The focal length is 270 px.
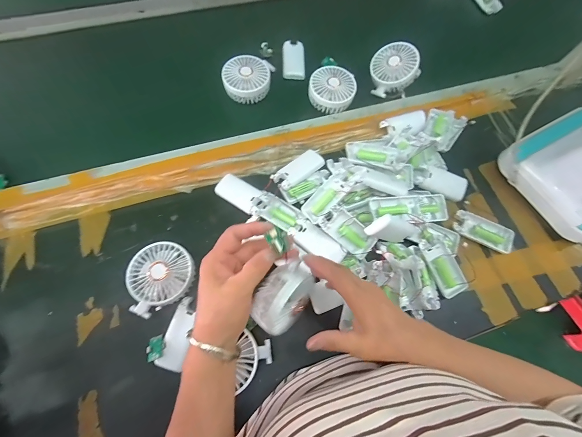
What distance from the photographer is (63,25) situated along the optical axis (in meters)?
0.593

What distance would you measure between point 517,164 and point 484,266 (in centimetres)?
19.1

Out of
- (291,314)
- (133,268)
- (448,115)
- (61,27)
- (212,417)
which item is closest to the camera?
(212,417)

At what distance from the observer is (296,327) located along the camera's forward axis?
40.8 centimetres

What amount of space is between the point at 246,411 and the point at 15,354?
336mm

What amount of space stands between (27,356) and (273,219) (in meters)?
0.405

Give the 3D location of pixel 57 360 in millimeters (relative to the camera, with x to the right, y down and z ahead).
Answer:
(-355, 215, 410)

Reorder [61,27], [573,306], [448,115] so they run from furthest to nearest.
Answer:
1. [573,306]
2. [61,27]
3. [448,115]

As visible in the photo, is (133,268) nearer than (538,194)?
Yes

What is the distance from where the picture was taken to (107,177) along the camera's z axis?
0.450 meters

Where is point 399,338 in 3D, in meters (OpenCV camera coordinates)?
(0.109, 0.120, 0.271)

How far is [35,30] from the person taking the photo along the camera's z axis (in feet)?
1.923

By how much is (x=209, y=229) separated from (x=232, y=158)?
134 mm

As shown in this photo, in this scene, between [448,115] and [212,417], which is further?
[448,115]

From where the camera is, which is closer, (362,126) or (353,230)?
(353,230)

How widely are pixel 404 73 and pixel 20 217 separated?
71.7cm

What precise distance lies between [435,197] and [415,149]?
0.311ft

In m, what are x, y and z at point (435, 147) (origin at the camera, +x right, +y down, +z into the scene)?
(0.272, -0.135, 0.510)

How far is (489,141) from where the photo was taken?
0.546 meters

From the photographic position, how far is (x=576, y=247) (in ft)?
1.514

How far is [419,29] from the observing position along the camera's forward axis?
2.474ft

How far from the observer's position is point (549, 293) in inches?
17.21

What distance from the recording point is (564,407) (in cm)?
24.9
